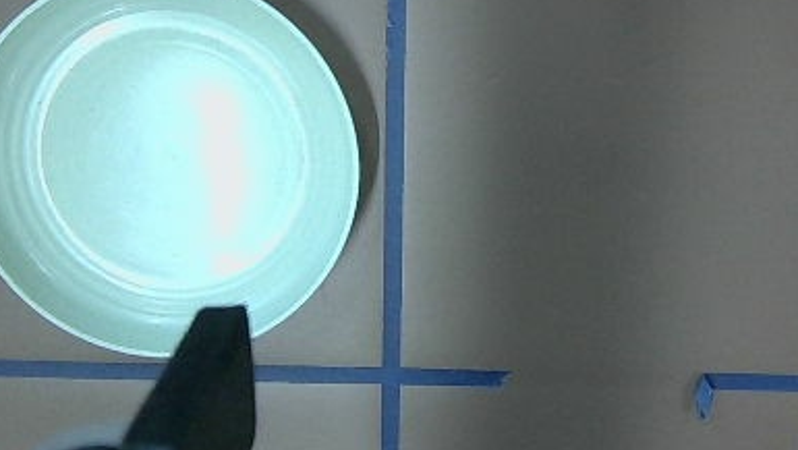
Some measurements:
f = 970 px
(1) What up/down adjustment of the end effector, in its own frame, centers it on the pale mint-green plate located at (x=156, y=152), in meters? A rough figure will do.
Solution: Move 0.06 meters down.
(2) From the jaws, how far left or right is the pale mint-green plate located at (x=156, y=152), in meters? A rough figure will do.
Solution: Estimate: 0.18 meters to the left.
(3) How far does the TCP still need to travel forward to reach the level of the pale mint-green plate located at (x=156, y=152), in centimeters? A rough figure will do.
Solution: Still 33 centimeters.
